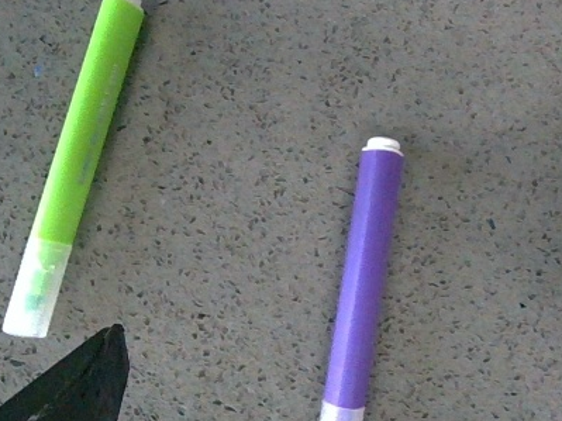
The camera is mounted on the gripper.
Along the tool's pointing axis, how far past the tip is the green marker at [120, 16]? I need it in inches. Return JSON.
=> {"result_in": 5.5}
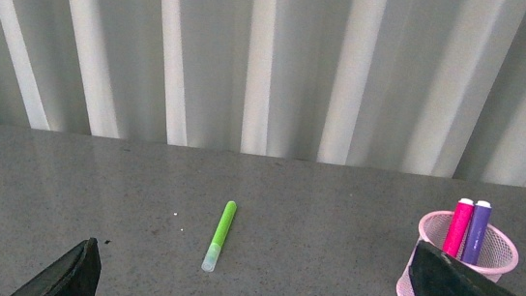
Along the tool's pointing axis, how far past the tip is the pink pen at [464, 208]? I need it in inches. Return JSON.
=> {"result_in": 9.1}
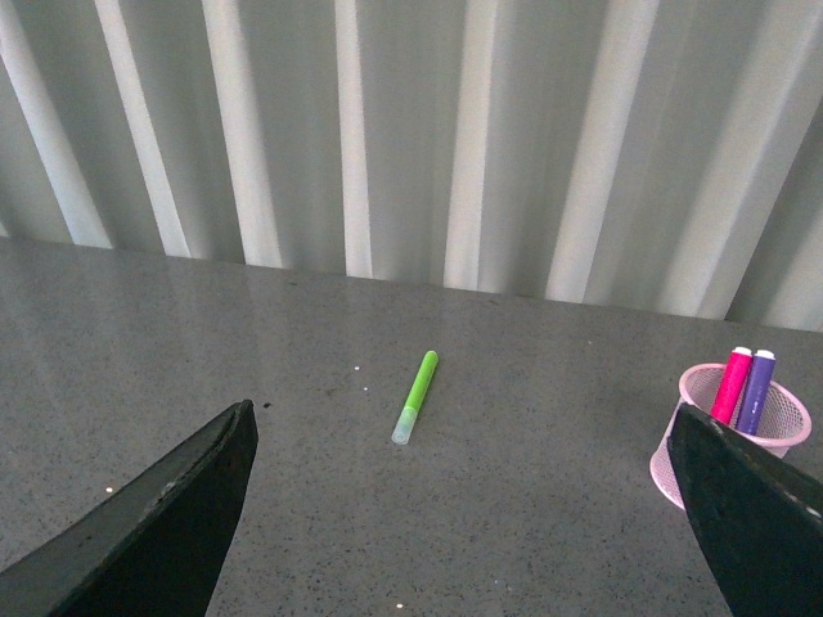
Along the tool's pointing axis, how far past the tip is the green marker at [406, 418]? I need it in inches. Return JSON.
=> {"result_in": 11.6}
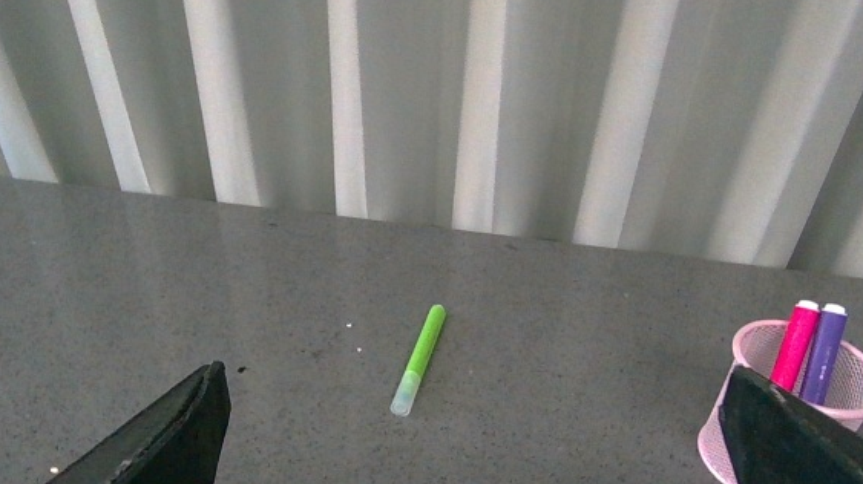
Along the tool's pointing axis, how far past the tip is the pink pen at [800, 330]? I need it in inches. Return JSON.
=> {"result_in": 8.8}
